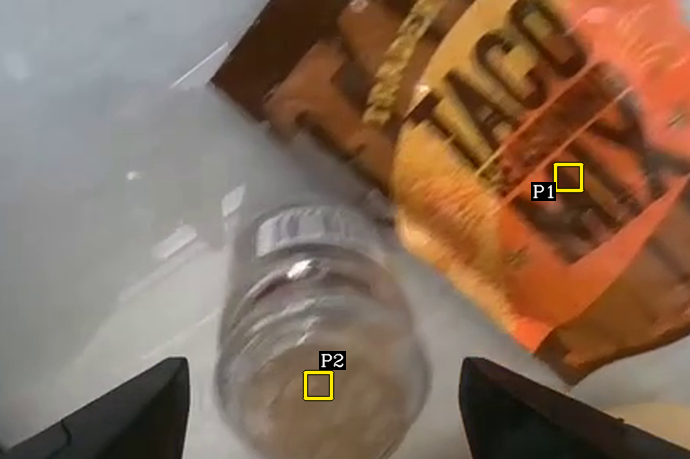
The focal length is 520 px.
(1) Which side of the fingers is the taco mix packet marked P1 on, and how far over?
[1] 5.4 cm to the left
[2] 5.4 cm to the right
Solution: 2
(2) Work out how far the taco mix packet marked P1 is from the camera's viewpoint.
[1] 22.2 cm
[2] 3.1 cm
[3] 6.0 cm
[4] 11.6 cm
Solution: 4
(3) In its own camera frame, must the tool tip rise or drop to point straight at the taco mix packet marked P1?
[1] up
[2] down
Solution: 1
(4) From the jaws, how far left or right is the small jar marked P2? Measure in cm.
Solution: 0.4 cm to the left.
